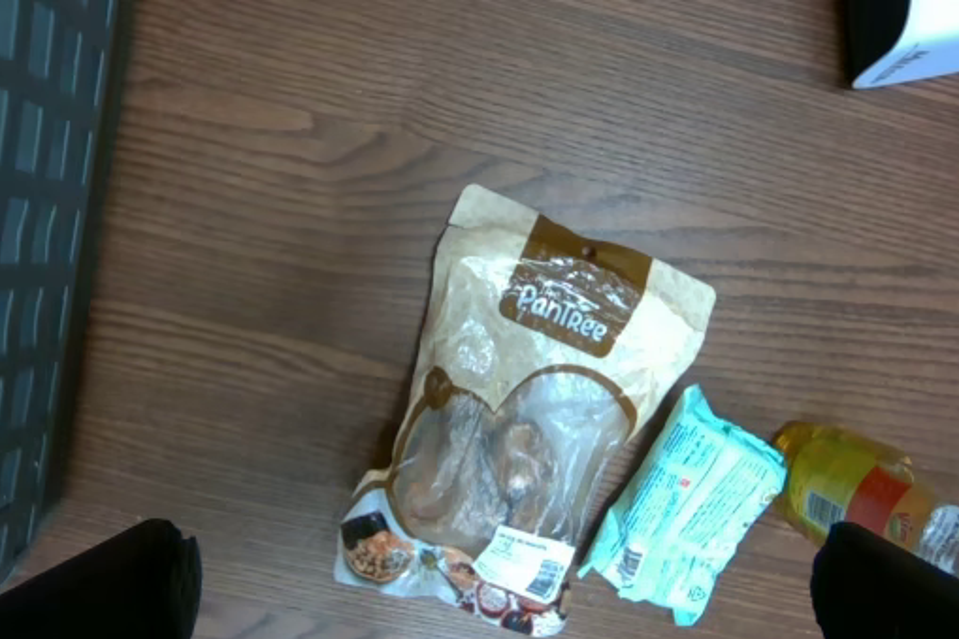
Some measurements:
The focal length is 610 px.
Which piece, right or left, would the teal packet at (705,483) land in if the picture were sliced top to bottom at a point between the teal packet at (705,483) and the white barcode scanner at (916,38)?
left

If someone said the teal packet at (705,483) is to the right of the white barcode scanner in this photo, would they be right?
no

